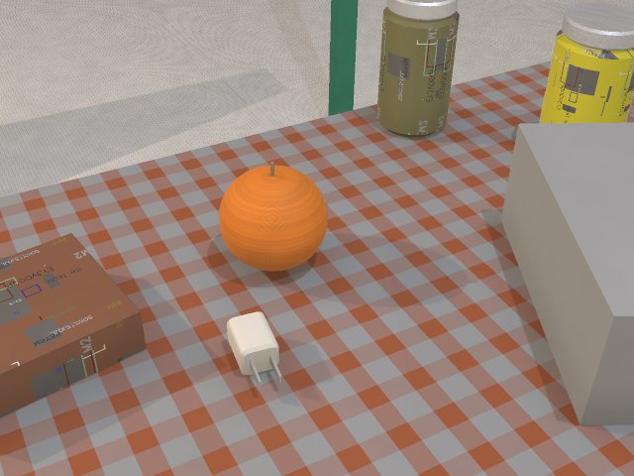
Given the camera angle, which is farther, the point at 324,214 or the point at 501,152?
the point at 501,152

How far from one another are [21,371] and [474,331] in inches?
11.08

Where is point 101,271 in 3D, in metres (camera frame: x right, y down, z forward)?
(-0.140, 0.022, 0.526)

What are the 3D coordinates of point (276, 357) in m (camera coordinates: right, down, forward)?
(-0.025, 0.073, 0.497)

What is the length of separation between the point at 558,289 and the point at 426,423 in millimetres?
120

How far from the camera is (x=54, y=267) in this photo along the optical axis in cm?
52.9

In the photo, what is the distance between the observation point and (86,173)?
77.09 inches

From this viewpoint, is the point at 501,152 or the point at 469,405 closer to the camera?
the point at 469,405

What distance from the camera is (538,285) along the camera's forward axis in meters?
0.544

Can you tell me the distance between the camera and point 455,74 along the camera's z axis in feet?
7.940

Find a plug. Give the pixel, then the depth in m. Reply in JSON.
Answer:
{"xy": [254, 345], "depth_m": 0.489}

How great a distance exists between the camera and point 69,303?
501 mm

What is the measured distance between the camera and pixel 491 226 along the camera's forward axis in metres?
0.629

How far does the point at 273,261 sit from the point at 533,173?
18.6 cm

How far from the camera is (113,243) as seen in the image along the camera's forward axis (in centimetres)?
60.5

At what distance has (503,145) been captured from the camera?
2.392 feet

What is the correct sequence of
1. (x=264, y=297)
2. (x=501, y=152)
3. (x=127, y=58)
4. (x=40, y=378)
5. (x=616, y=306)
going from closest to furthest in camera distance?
(x=616, y=306)
(x=40, y=378)
(x=264, y=297)
(x=501, y=152)
(x=127, y=58)

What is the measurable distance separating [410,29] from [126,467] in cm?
41.7
